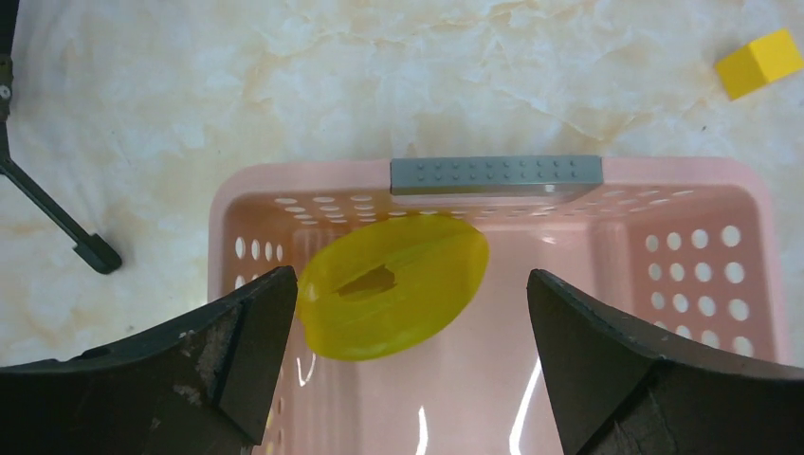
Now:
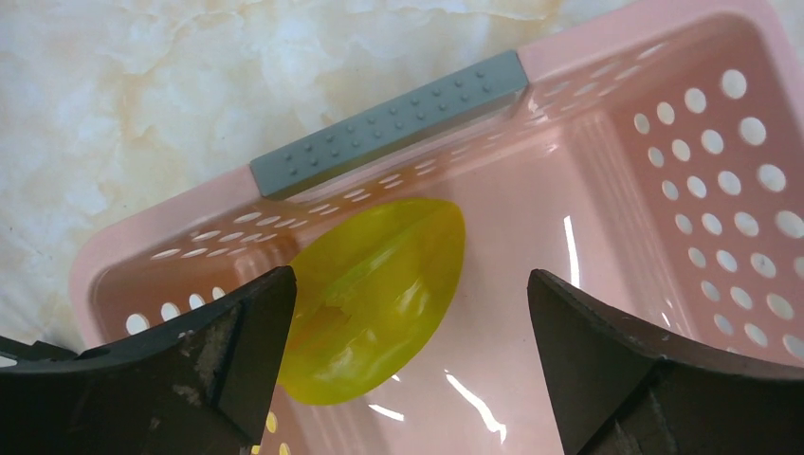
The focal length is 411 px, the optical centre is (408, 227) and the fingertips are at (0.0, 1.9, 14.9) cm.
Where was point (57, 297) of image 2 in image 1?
[127, 202]
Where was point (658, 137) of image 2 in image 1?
[661, 257]
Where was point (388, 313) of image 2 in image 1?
[418, 296]
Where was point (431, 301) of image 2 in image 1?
[446, 304]
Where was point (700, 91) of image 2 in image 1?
[705, 233]
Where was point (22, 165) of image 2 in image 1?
[148, 85]
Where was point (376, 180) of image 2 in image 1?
[451, 209]
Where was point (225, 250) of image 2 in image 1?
[307, 217]
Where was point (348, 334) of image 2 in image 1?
[388, 298]
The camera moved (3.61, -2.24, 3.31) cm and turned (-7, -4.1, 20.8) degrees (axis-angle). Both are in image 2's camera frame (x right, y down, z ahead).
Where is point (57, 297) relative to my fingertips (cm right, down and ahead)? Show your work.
In image 1: (127, 202)
Lens distortion: small
Corrected for the turn = (127, 202) rotated by (7, 4.1, -20.8) degrees = (168, 247)
Shift in x = 168 − 57 = 111 px
Pixels from centre = 168 − 408 = -240 px
Depth = (focal length × move right − pixels from centre × move ahead) / shift = (411 × 3.61 − (-240) × 3.31) / 111 = (1483.71 − (-794.4)) / 111 = 2278.11 / 111 = 20.5 cm
Right of the camera ≈ -17.8 cm
Down from the camera ≈ 3.5 cm
Offset = (right, down, depth) − fingertips = (-17.8, 3.5, 20.5) − (0.0, 1.9, 14.9) = (-17.8, 1.6, 5.6) cm
Between the fingers? no
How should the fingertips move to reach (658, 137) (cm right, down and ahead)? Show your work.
In image 1: (661, 257)
Lens distortion: small
Corrected for the turn = (661, 257) rotated by (7, 4.1, -20.8) degrees = (691, 105)
Shift in x = 691 − 658 = 33 px
Pixels from centre = 691 − 408 = 283 px
Depth = (focal length × move right − pixels from centre × move ahead) / shift = (411 × 3.61 − 283 × 3.31) / 33 = (1483.71 − 936.73) / 33 = 546.98 / 33 = 16.6 cm
Right of the camera = (x − centre x) × depth / focal length = (658 − 408) × 16.6 / 411 = 10.1 cm
Down from the camera = (y − centre y) × depth / focal length = (137 − 227) × 16.6 / 411 = -3.6 cm
Offset = (right, down, depth) − fingertips = (10.1, -3.6, 16.6) − (0.0, 1.9, 14.9) = (10.1, -5.5, 1.7) cm
Between the fingers? no
